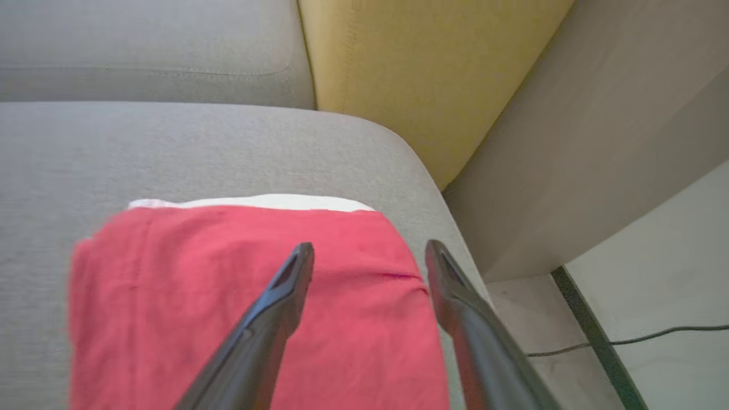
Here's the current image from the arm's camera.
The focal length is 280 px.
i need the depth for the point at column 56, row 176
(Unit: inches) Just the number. 7.8
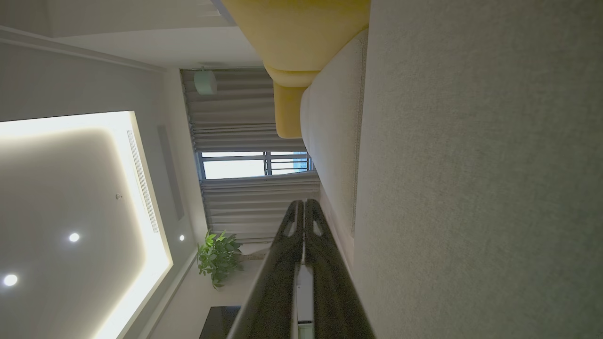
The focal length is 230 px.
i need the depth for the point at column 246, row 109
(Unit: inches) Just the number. 142.4
